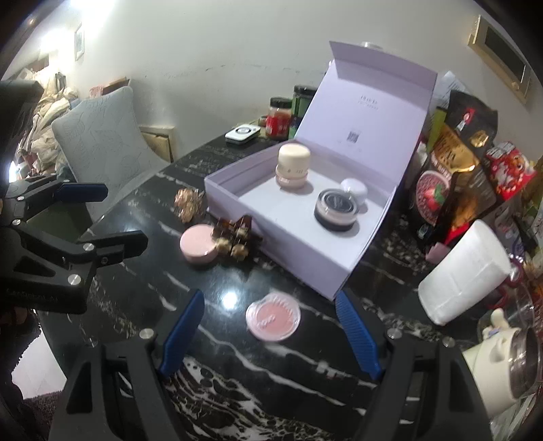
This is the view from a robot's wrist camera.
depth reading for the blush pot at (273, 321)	200 mm
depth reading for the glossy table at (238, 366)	173 mm
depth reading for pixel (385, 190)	323 mm
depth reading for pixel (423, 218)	279 mm
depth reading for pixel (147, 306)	204 mm
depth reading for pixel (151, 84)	691 mm
